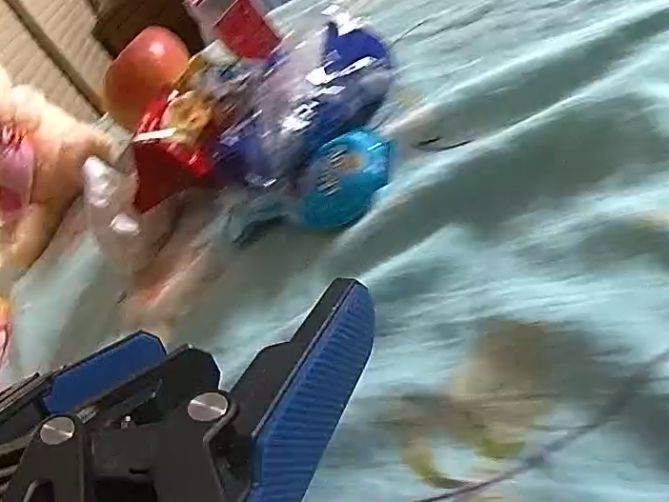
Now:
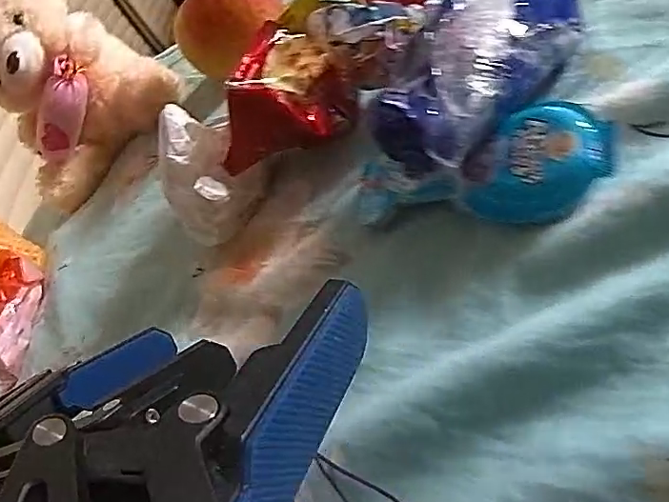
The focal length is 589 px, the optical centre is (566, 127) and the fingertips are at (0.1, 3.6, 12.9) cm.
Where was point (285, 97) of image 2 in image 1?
[176, 146]
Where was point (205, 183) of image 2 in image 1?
[118, 220]
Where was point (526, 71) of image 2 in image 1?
[332, 107]
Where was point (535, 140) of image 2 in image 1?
[335, 161]
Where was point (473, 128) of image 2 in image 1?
[283, 157]
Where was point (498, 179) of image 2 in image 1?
[310, 195]
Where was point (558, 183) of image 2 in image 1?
[348, 194]
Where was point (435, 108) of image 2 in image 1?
[253, 143]
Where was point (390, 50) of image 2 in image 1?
[244, 100]
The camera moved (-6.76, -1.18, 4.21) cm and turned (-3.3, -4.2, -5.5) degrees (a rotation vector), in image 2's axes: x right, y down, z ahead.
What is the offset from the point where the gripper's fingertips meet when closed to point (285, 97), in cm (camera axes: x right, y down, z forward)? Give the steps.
Same point in image 1: (176, 146)
Lens distortion: too large to triangulate
Estimated depth: about 24.3 cm
Right of the camera: about -12.6 cm
Down from the camera: about -1.4 cm
From the fingertips = (right, down, depth) - fingertips = (-12.6, -1.4, 24.3) - (0.1, 3.6, 12.9) = (-12.7, -5.0, 11.4) cm
Between the fingers? no
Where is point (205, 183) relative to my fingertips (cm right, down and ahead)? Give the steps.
Same point in image 1: (118, 220)
Lens distortion: too large to triangulate
Estimated depth: about 23.3 cm
Right of the camera: about -16.6 cm
Down from the camera: about 2.5 cm
From the fingertips = (right, down, depth) - fingertips = (-16.6, 2.5, 23.3) - (0.1, 3.6, 12.9) = (-16.7, -1.1, 10.4) cm
Between the fingers? no
